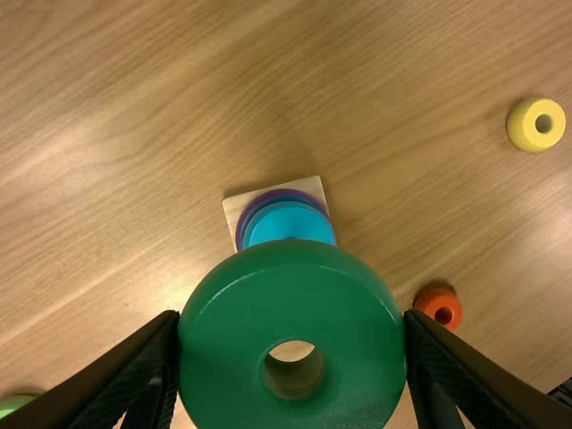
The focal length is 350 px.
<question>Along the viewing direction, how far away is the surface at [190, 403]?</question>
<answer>It's 0.076 m away.</answer>
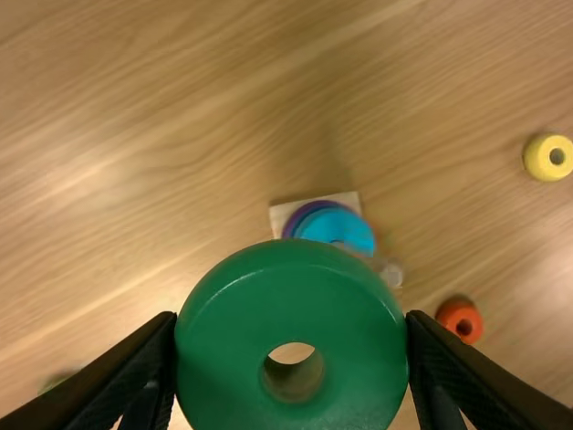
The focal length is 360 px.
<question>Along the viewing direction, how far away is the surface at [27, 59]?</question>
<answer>It's 0.315 m away.</answer>
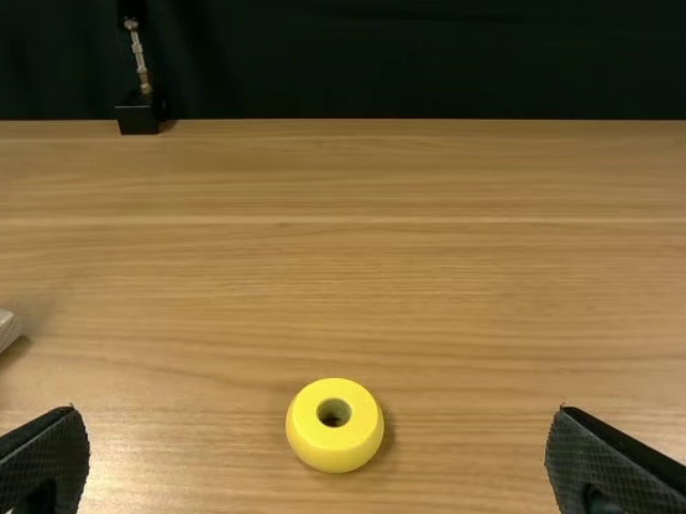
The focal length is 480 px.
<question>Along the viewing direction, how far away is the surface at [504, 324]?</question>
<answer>It's 0.321 m away.</answer>
